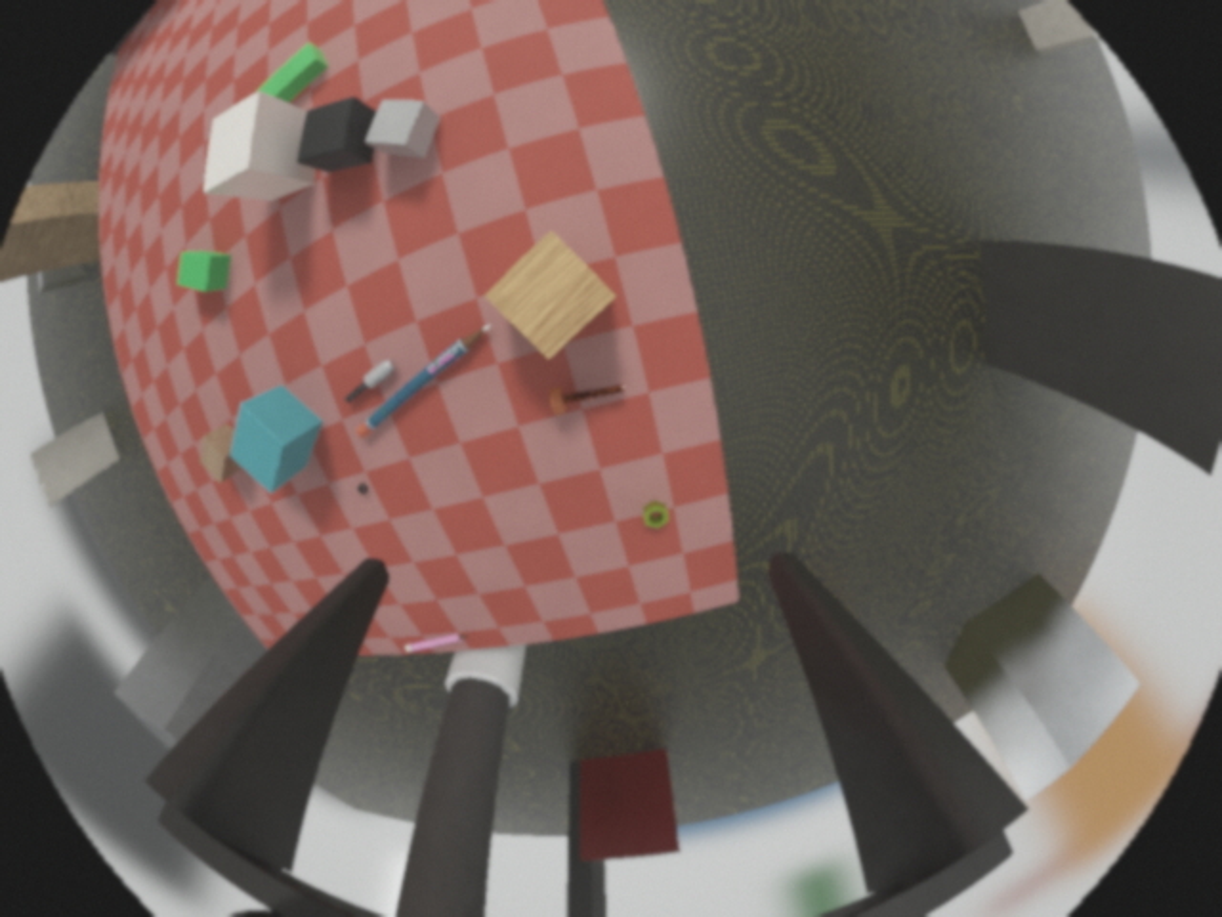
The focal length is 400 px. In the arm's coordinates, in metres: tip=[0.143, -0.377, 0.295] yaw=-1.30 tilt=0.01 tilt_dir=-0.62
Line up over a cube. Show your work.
Cube: at (403, 128)
Spot straight below the gripper: (587, 385)
Offset right in the picture ≈ -0.115 m
Offset up in the picture ≈ 0.197 m
Picture right, in the arm's axes = (cos(yaw), sin(yaw)) = (cos(-1.30), sin(-1.30)) = (0.267, -0.964)
Picture up, in the arm's axes = (-sin(yaw), cos(yaw)) = (0.964, 0.267)
Move = offset right × picture right + offset up × picture up = -0.115 × (0.267, -0.964) + 0.197 × (0.964, 0.267) = (0.159, 0.163) m
Goal = tip + move = (0.143, -0.377) + (0.159, 0.163) = (0.302, -0.214) m
Length of the move = √(0.159² + 0.163²) = 0.228 m
Lined up before moving (within 0.02 m)? 0.228 ≥ 0.02, so no
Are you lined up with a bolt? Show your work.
Bolt: at (579, 396)
Spot straight below the gripper: (587, 385)
Offset right in the picture ≈ -0.006 m
Offset up in the picture ≈ -0.006 m
Picture right, in the arm's axes = (cos(yaw), sin(yaw)) = (cos(-1.30), sin(-1.30)) = (0.267, -0.964)
Picture up, in the arm's axes = (-sin(yaw), cos(yaw)) = (0.964, 0.267)
Move = offset right × picture right + offset up × picture up = -0.006 × (0.267, -0.964) + (-0.006) × (0.964, 0.267) = (-0.007, 0.004) m
Goal = tip + move = (0.143, -0.377) + (-0.007, 0.004) = (0.136, -0.373) m
Length of the move = √((-0.007)² + 0.004²) = 0.008 m
Lined up (within 0.02 m)? 0.008 < 0.02, so yes
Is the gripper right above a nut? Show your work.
Nut: at (652, 509)
Spot straight below the gripper: (587, 385)
Offset right in the picture ≈ 0.048 m
Offset up in the picture ≈ -0.100 m
Picture right, in the arm's axes = (cos(yaw), sin(yaw)) = (cos(-1.30), sin(-1.30)) = (0.267, -0.964)
Picture up, in the arm's axes = (-sin(yaw), cos(yaw)) = (0.964, 0.267)
Move = offset right × picture right + offset up × picture up = 0.048 × (0.267, -0.964) + (-0.100) × (0.964, 0.267) = (-0.084, -0.073) m
Goal = tip + move = (0.143, -0.377) + (-0.084, -0.073) = (0.059, -0.450) m
Length of the move = √((-0.084)² + (-0.073)²) = 0.111 m
Lined up (within 0.02 m)? 0.111 ≥ 0.02, so no
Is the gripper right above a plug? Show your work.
Plug: at (373, 379)
Spot straight below the gripper: (587, 385)
Offset right in the picture ≈ -0.165 m
Offset up in the picture ≈ 0.019 m
Picture right, in the arm's axes = (cos(yaw), sin(yaw)) = (cos(-1.30), sin(-1.30)) = (0.267, -0.964)
Picture up, in the arm's axes = (-sin(yaw), cos(yaw)) = (0.964, 0.267)
Move = offset right × picture right + offset up × picture up = -0.165 × (0.267, -0.964) + 0.019 × (0.964, 0.267) = (-0.026, 0.164) m
Goal = tip + move = (0.143, -0.377) + (-0.026, 0.164) = (0.117, -0.213) m
Length of the move = √((-0.026)² + 0.164²) = 0.166 m
Lined up (within 0.02 m)? 0.166 ≥ 0.02, so no
